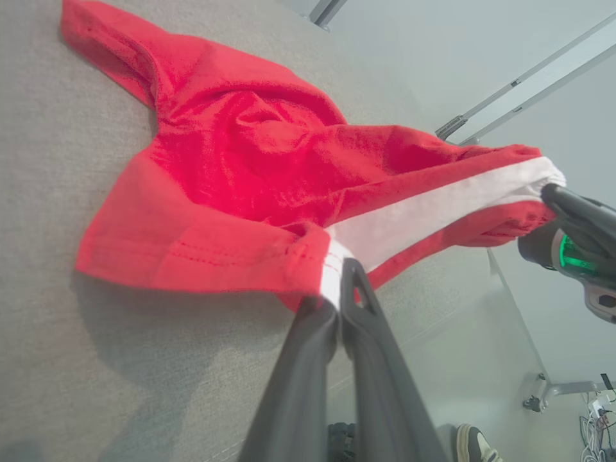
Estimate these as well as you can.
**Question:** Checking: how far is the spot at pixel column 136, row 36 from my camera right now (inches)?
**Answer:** 7.9 in

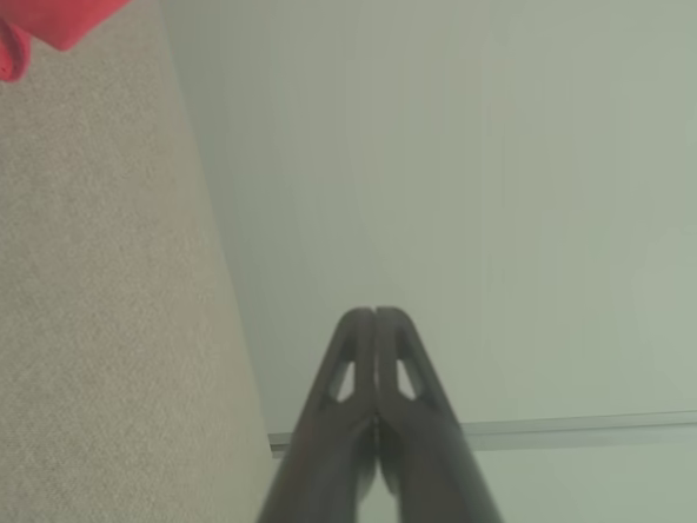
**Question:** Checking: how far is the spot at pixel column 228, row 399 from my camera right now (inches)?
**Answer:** 17.1 in

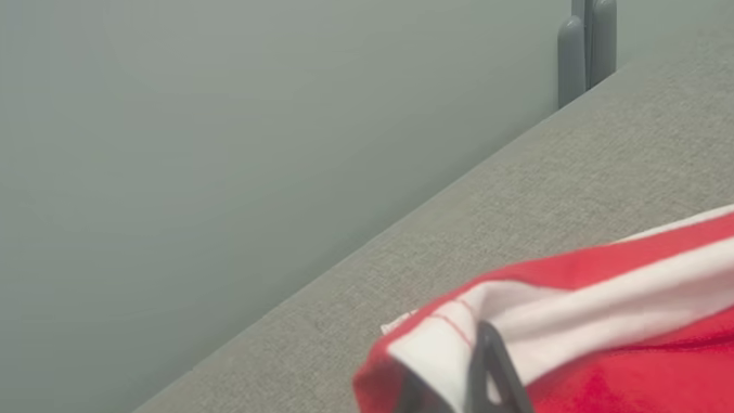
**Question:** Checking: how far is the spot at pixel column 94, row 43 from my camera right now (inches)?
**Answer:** 14.0 in

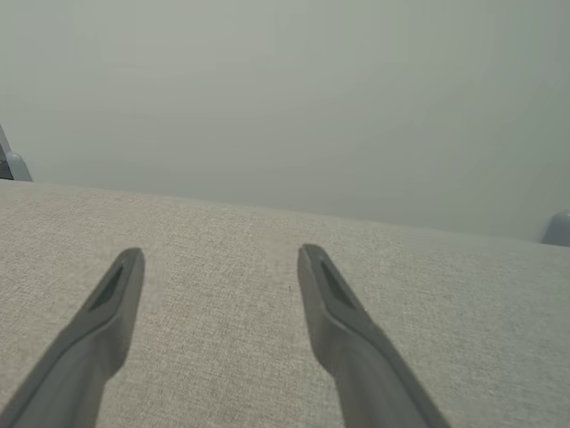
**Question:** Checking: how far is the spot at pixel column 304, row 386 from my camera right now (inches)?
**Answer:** 7.1 in

